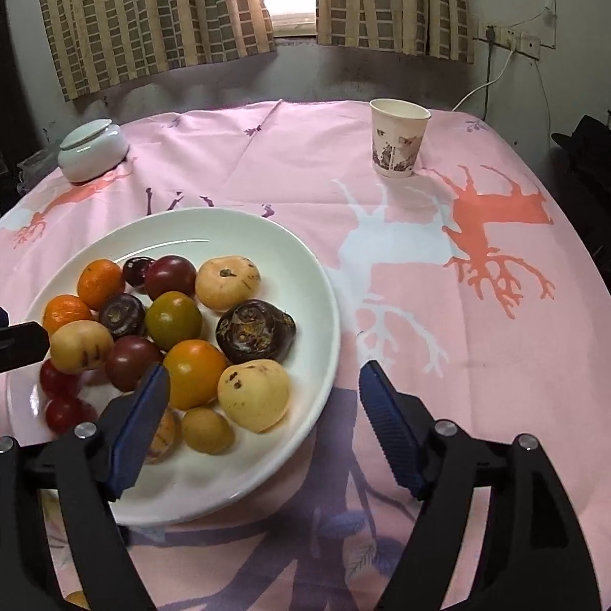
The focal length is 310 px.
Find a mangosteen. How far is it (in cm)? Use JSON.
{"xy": [256, 332], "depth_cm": 18.3}
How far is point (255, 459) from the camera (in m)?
0.14
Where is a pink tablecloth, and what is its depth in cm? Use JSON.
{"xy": [499, 360], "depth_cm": 16.4}
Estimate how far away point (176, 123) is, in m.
0.57
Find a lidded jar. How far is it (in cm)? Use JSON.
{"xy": [93, 149], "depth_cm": 43.9}
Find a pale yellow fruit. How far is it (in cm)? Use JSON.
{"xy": [254, 396], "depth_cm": 14.6}
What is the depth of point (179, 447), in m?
0.16
